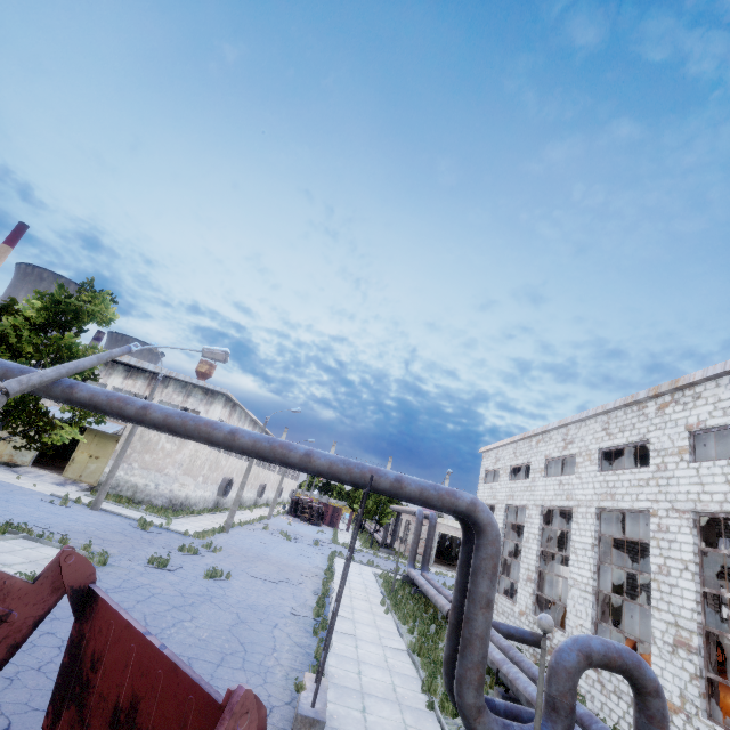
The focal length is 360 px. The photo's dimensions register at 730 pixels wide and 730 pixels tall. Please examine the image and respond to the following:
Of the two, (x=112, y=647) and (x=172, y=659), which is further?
(x=112, y=647)

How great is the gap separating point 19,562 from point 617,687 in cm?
1970

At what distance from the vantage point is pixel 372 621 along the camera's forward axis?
15.9 m

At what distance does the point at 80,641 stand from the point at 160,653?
1489 millimetres

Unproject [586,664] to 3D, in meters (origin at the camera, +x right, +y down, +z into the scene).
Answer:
(4.59, 6.19, 7.55)

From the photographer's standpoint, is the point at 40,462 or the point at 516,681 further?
the point at 40,462

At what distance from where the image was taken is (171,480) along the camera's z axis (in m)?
28.4

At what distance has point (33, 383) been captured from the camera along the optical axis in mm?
8094

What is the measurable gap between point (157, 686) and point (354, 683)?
9166 mm

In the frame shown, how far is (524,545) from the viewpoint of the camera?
20234 millimetres

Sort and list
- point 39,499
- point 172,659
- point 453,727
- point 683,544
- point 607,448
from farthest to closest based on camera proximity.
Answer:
point 39,499, point 607,448, point 683,544, point 453,727, point 172,659

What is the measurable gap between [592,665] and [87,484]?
3312 cm

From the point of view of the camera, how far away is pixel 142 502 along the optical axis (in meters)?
27.8

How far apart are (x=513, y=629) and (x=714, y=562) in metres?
21.9

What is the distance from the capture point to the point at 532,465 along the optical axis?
71.5 feet

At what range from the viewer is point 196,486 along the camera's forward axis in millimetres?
30547

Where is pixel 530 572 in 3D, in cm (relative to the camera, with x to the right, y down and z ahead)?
(858, 1071, 1888)

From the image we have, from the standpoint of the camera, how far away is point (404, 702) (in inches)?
384

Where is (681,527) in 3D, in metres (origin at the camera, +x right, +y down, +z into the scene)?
(9.90, 5.09, 11.42)

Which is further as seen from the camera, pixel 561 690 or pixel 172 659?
pixel 561 690

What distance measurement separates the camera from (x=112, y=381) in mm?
30781

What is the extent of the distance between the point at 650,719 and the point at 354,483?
7.52 metres

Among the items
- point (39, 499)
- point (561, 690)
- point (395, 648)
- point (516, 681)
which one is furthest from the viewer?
point (39, 499)
